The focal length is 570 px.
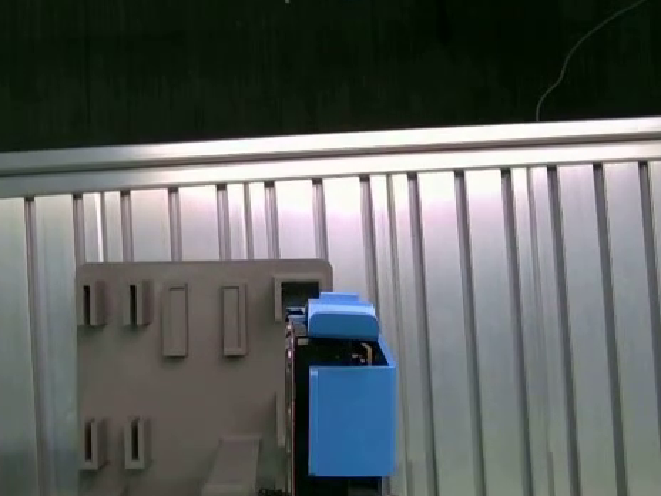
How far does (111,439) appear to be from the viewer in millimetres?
431

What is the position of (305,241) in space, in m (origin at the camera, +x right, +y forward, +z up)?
(-0.021, 0.466, 0.005)

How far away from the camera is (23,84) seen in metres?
1.236

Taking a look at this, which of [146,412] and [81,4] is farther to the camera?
[81,4]

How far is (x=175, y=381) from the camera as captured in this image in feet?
1.446

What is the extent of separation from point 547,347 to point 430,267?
11.9 centimetres

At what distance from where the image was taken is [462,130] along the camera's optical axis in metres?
0.483

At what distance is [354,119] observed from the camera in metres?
1.290

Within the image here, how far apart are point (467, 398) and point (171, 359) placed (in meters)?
0.245

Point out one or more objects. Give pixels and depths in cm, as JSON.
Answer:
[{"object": "grey holder plate", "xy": [183, 384], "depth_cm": 44.1}]

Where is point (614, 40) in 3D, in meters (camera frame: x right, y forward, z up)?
(0.659, 1.366, 0.481)

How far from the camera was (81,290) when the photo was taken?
16.49 inches

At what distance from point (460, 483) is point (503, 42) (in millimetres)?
1139

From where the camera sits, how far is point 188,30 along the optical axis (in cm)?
127.7

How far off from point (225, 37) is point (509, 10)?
2.153 feet

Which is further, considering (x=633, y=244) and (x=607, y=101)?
(x=607, y=101)

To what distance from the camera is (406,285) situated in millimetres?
471

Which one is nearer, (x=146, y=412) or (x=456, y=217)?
(x=146, y=412)
